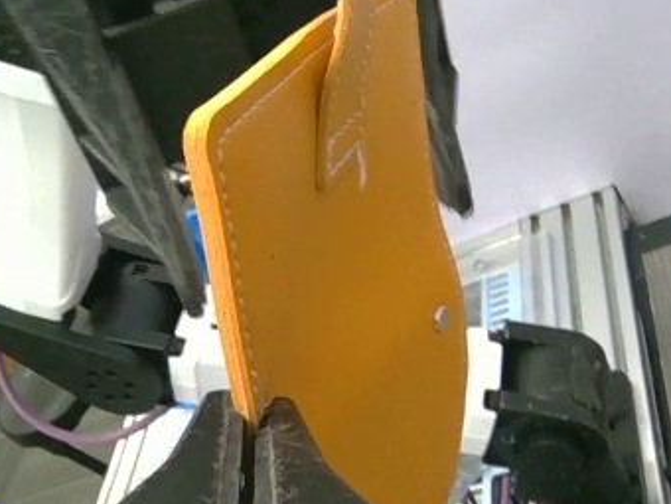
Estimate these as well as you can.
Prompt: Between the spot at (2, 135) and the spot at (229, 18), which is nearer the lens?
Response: The spot at (229, 18)

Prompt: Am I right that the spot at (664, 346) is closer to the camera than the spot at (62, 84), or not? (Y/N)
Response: N

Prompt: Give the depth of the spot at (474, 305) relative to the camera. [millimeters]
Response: Approx. 782 millimetres

